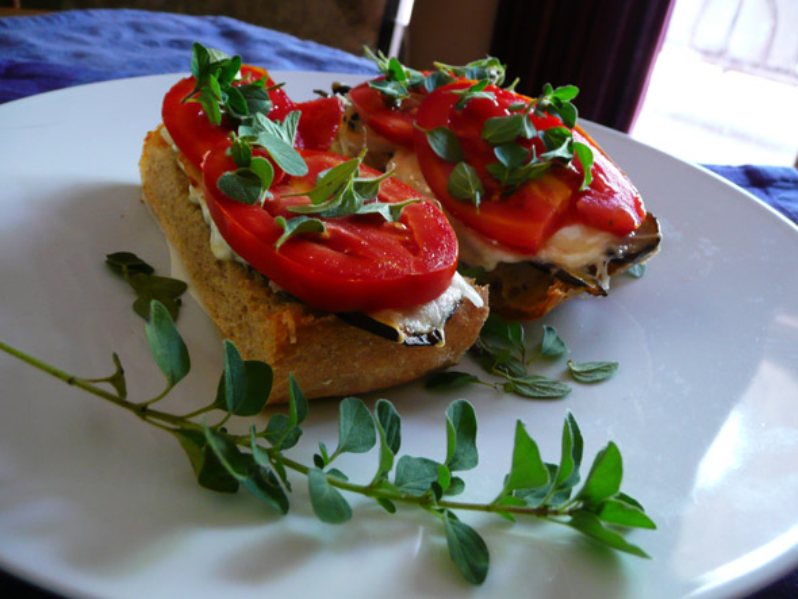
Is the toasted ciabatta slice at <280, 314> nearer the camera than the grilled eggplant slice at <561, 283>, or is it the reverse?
The toasted ciabatta slice is in front.
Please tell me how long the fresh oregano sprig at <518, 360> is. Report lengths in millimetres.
I'd say 50 mm.
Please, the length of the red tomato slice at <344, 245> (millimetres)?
I make the red tomato slice at <344, 245> about 60 mm.
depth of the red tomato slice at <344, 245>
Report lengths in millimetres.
Estimated at 286 mm.
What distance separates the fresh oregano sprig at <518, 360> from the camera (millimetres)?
327 mm from the camera.
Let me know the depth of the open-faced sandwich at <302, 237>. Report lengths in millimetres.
Around 285 mm.
